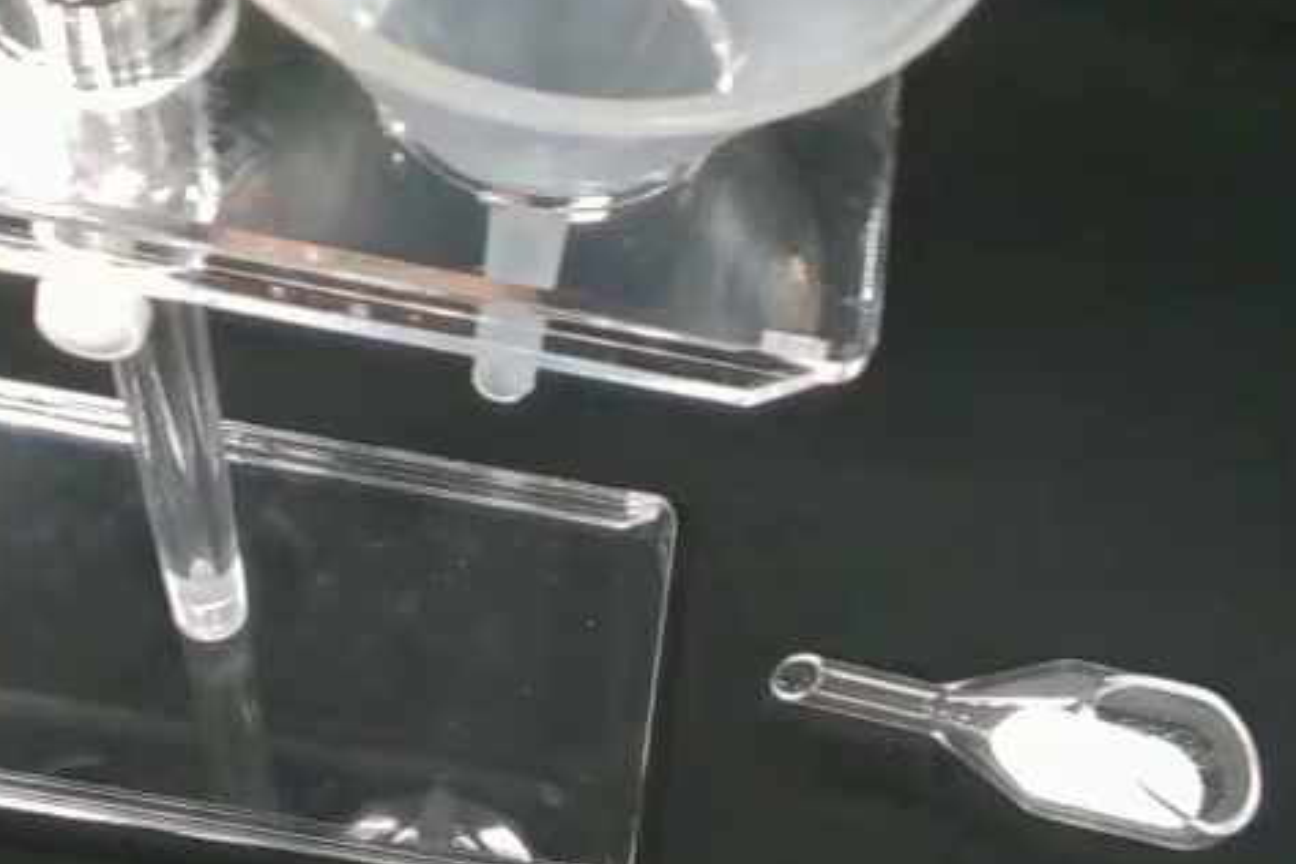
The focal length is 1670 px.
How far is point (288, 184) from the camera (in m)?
0.197
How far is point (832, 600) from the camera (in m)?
0.389
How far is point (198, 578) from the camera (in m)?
0.337
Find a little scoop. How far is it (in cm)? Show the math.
Pixel: (1146, 758)
Edges: (775, 669), (1261, 786)
Apparent size = √((1261 - 775)² + (786 - 669)²) = 500 px
Actual size ≈ 10.7 cm
Distance = focal length × actual size / apparent size = 1670 × 10.7 / 500 = 35.7 cm
